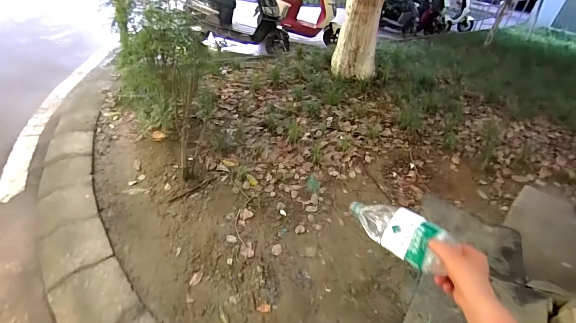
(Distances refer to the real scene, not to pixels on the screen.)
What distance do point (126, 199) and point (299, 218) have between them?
1.026 m

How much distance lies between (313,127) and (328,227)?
1027 mm

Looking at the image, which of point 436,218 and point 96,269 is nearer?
point 96,269

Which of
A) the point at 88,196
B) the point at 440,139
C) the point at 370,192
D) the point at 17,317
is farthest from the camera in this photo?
the point at 440,139

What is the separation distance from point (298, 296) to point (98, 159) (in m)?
1.613

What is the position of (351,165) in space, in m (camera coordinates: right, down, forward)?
(0.457, 0.027, 2.243)

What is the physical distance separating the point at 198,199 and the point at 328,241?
79.0 cm

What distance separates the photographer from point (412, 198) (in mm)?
1993

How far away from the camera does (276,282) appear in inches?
57.23

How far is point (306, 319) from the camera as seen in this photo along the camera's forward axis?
136.6cm

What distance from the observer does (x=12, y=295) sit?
53.01 inches

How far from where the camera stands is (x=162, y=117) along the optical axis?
2035mm

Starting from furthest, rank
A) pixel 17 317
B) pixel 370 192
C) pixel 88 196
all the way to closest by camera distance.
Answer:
pixel 370 192 → pixel 88 196 → pixel 17 317

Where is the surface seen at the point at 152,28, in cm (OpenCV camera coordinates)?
(-84.9, -83.5, 194.0)

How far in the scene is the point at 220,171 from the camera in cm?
205.2

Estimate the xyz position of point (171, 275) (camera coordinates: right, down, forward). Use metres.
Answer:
(-0.546, 0.537, 1.453)

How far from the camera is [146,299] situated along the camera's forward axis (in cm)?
135.0

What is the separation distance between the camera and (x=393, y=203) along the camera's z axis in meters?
1.976

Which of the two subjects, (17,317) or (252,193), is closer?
(17,317)

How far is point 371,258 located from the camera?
1666 mm

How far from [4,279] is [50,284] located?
27.0 centimetres

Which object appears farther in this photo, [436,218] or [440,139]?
[440,139]

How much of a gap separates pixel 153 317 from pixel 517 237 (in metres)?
2.096
